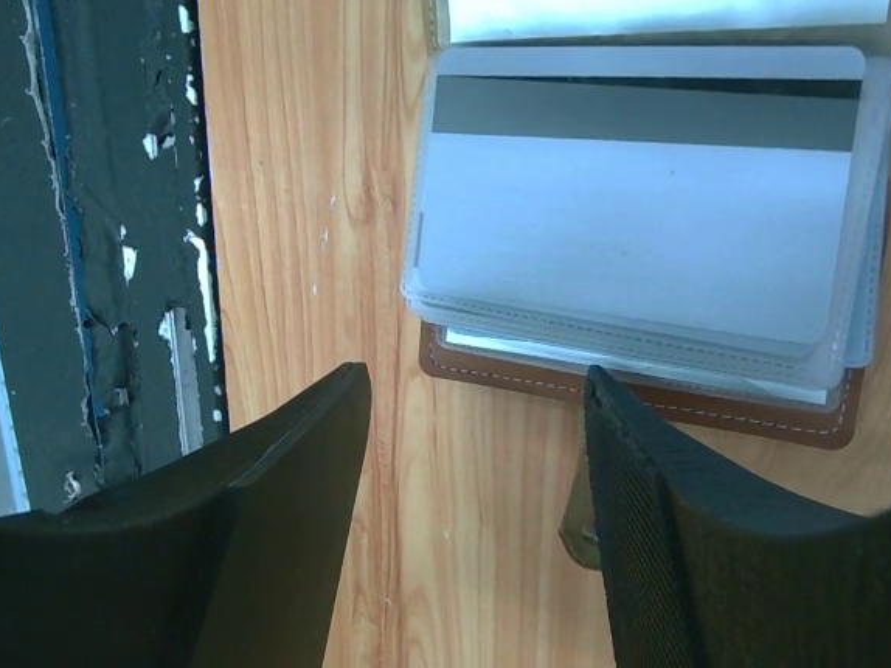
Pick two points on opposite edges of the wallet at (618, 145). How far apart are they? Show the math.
Real span ≈ 9.5 cm
Edges: (429, 114), (888, 190)
Span in pixels = √((888 − 429)² + (190 − 114)²) = 465 px
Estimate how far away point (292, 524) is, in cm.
9.5
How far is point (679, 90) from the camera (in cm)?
12.9
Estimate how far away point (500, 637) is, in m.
0.205
